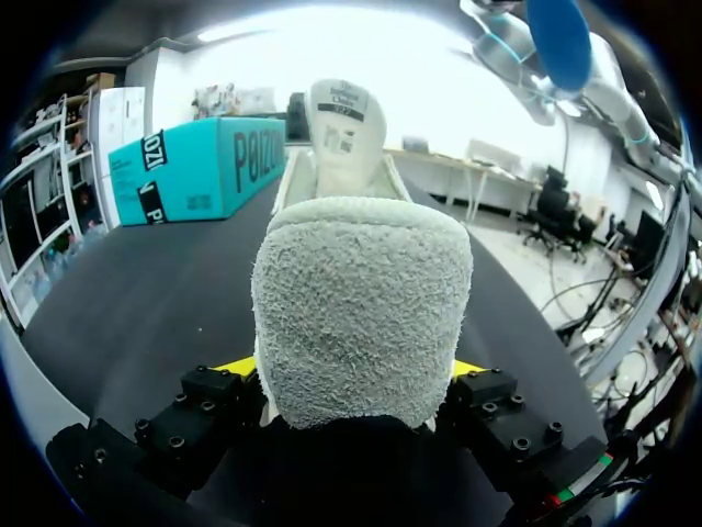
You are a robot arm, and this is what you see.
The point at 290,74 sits 2.07 m from the camera.
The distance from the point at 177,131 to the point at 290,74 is 2.97 m.
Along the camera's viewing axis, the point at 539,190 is 2.48 m out.
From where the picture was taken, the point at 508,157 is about 2.72 m away.
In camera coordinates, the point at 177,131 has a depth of 0.22 m.
